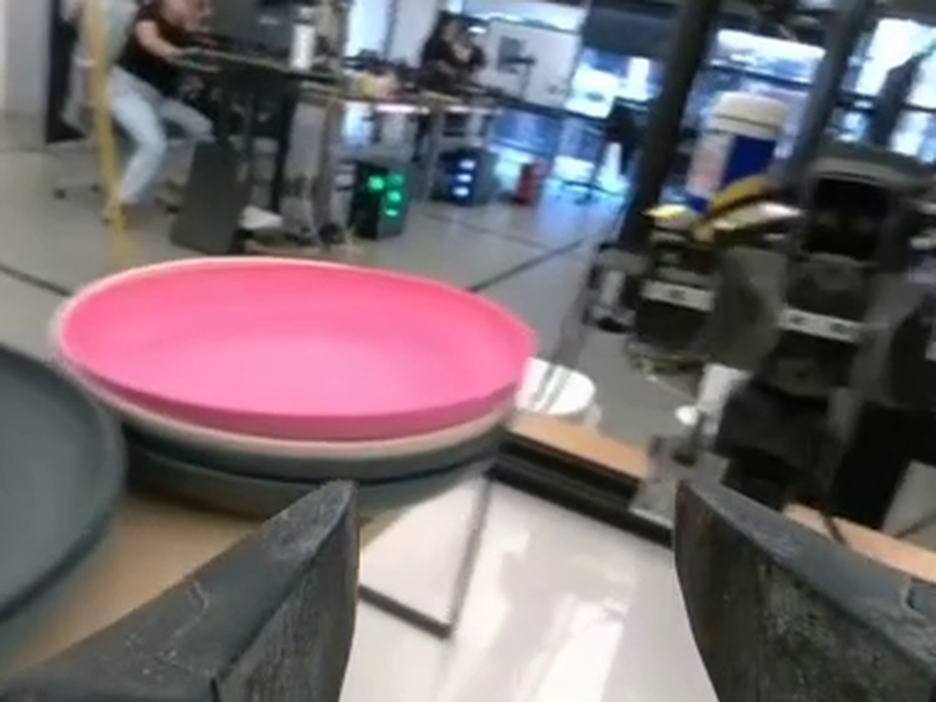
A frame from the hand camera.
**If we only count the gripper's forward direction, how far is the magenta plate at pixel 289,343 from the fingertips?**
Approximately 27.7 cm.

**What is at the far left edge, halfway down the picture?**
It is a dark grey plate, partly cut off by the edge.

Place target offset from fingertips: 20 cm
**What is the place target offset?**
The place target offset is 20 cm.

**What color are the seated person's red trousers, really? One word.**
Blue

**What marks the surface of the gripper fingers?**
The dark gripper fingers have light scuffs and scratches.

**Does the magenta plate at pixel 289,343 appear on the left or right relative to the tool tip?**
Left.

